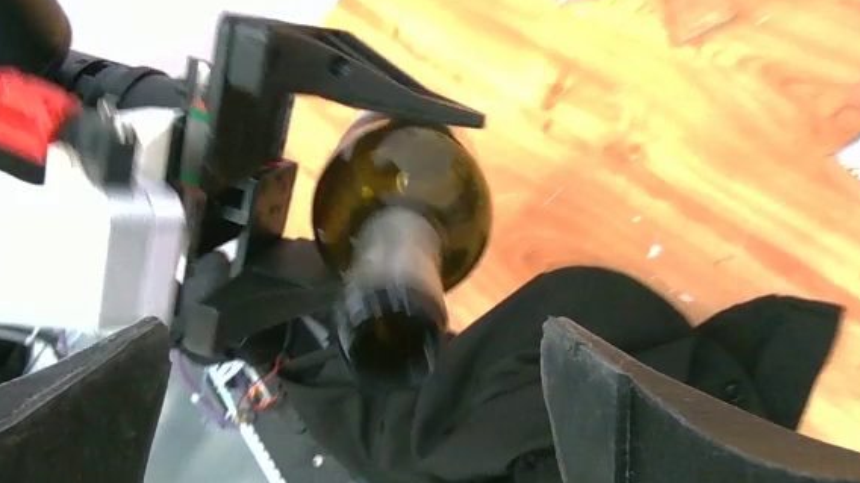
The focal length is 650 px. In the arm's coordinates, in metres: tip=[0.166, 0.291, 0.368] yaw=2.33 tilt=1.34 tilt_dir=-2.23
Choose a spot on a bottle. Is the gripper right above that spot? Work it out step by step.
Bottle: pixel (401, 211)
Going straight down, the gripper lands at: (401, 355)
Offset right in the picture ≈ -0.024 m
Offset up in the picture ≈ 0.067 m
Picture right, in the arm's axes = (cos(yaw), sin(yaw)) = (cos(2.33), sin(2.33)) = (-0.688, 0.725)
Picture up, in the arm's axes = (-sin(yaw), cos(yaw)) = (-0.725, -0.688)
Move = offset right × picture right + offset up × picture up = -0.024 × (-0.688, 0.725) + 0.067 × (-0.725, -0.688) = (-0.032, -0.063) m
Goal = tip + move = (0.166, 0.291) + (-0.032, -0.063) = (0.134, 0.228) m
Length of the move = √((-0.032)² + (-0.063)²) = 0.071 m
Lined up (within 0.02 m)? 0.071 ≥ 0.02, so no
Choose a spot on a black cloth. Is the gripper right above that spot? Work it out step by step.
Black cloth: pixel (441, 442)
Going straight down, the gripper lands at: (401, 355)
Offset right in the picture ≈ -0.127 m, after correcting for the viewing angle (in raw pixels, the point is right of the landing spot)
Offset up in the picture ≈ 0.020 m, after correcting for the viewing angle (in raw pixels, the point is below the landing spot)
Picture right, in the arm's axes = (cos(yaw), sin(yaw)) = (cos(2.33), sin(2.33)) = (-0.688, 0.725)
Picture up, in the arm's axes = (-sin(yaw), cos(yaw)) = (-0.725, -0.688)
Move = offset right × picture right + offset up × picture up = -0.127 × (-0.688, 0.725) + 0.020 × (-0.725, -0.688) = (0.073, -0.106) m
Goal = tip + move = (0.166, 0.291) + (0.073, -0.106) = (0.239, 0.185) m
Length of the move = √(0.073² + (-0.106)²) = 0.129 m
Lined up (within 0.02 m)? 0.129 ≥ 0.02, so no
